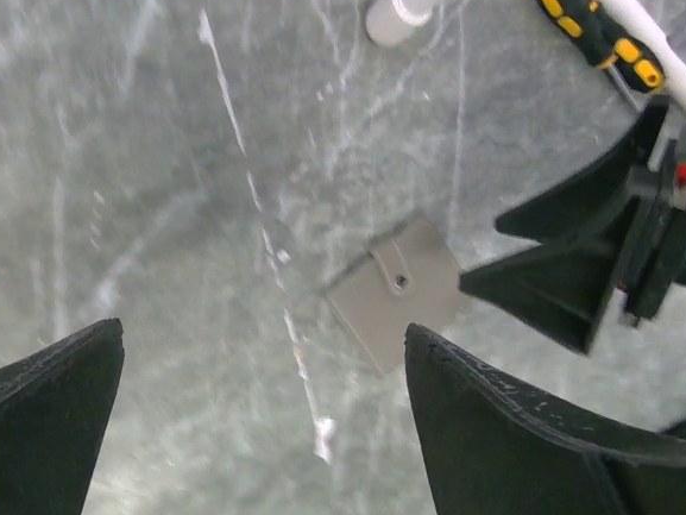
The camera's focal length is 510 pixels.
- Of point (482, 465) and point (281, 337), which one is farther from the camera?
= point (281, 337)
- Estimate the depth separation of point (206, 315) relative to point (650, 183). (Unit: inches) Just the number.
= 4.0
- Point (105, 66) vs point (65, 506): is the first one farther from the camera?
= Yes.
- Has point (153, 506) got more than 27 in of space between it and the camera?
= No.
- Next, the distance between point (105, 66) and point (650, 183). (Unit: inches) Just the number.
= 12.1
